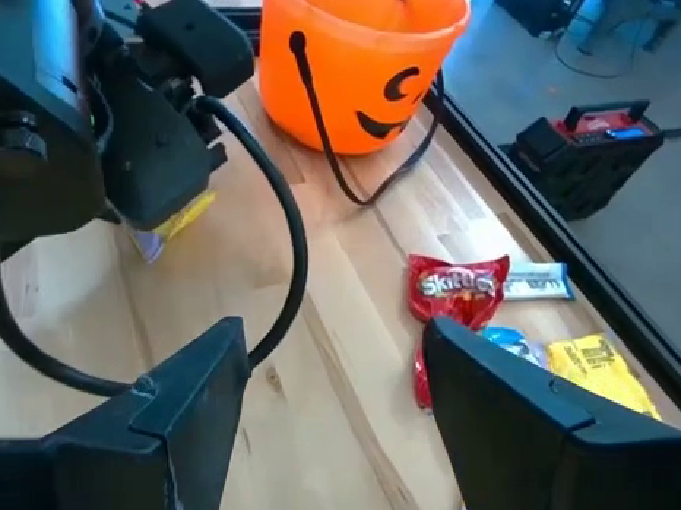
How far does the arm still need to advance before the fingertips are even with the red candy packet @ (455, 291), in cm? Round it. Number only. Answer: 22
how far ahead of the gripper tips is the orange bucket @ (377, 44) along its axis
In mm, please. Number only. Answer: 269
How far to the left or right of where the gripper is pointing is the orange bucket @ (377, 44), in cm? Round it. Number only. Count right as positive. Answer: 4
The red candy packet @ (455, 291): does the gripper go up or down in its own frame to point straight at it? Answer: down
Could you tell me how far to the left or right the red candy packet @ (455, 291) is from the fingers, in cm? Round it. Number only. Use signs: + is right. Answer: 10
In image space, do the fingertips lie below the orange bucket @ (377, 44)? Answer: yes
